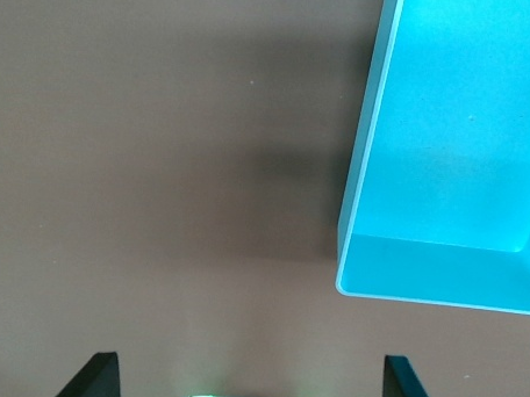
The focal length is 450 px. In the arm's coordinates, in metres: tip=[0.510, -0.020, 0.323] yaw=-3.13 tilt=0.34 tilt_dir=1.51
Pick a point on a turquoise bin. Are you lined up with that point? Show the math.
Turquoise bin: pixel (503, 164)
Where the gripper would land: (278, 119)
Gap right in the image ≈ 0.236 m
Gap up in the image ≈ -0.048 m
Image right, in the arm's axes = (cos(yaw), sin(yaw)) = (cos(-3.13), sin(-3.13)) = (-1.000, -0.012)
Image up, in the arm's axes = (-sin(yaw), cos(yaw)) = (0.012, -1.000)
Move = gap right × image right + gap up × image up = 0.236 × (-1.000, -0.012) + (-0.048) × (0.012, -1.000) = (-0.237, 0.045) m
Goal = tip + move = (0.510, -0.020) + (-0.237, 0.045) = (0.273, 0.025) m
Distance to move = √((-0.237)² + 0.045²) = 0.241 m
Lined up (within 0.02 m)? 0.241 ≥ 0.02, so no
